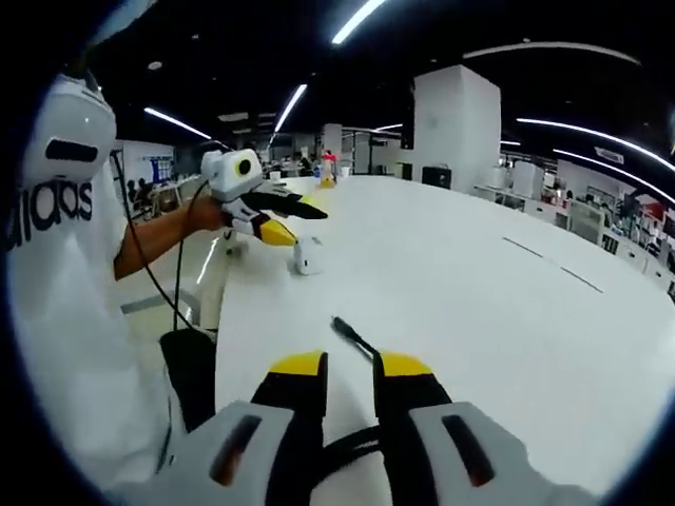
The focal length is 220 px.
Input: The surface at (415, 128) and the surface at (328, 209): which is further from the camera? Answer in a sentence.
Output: It would be the surface at (415, 128).
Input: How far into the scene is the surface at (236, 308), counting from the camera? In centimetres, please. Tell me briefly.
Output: Roughly 21.3 centimetres from the viewpoint.
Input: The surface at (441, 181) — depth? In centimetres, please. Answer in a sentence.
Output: Its depth is about 273.5 centimetres.
